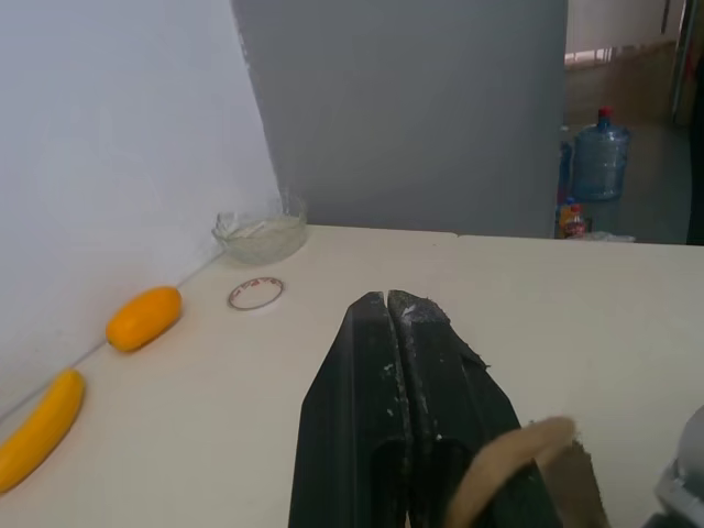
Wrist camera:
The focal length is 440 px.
Between the spot at pixel (446, 344) and the spot at pixel (107, 398), which is further from where the shot was taken? spot at pixel (107, 398)
From this vantage point, how far off is the spot at pixel (32, 484)? Report lengths in centimetres. Number only. 39.8
When you look at this photo, can you tell me which of the two, the spot at pixel (233, 243) or the spot at pixel (455, 338), is positioned farther away from the camera that took it? spot at pixel (233, 243)
camera to the spot at pixel (185, 304) distance pls
Report lengths in centimetres. Number only. 62.7
Estimate the distance that separates the spot at pixel (455, 338) and the spot at pixel (32, 484). Report lengths in centimetres. Number only. 48.9
the spot at pixel (260, 251) further than 100 centimeters from cam
Reply YES or NO. NO
Any idea how far the spot at pixel (260, 251) is from the spot at pixel (107, 398)? Report lengths in centimetres. Number only. 29.1
